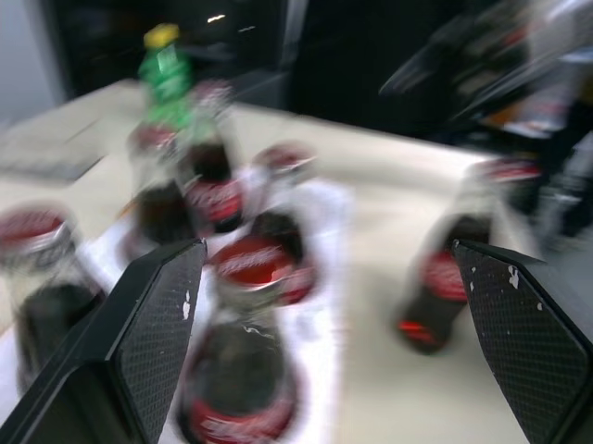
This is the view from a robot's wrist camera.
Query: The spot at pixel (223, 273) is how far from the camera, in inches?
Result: 5.5 in
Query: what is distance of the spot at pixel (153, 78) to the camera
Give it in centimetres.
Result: 53.6 cm
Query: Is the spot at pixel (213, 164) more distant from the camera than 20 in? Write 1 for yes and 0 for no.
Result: 0
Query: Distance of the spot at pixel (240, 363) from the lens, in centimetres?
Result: 15.7 cm
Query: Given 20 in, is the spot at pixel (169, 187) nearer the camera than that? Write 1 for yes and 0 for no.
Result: 1
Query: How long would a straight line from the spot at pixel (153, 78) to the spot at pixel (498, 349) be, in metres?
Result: 0.577 m
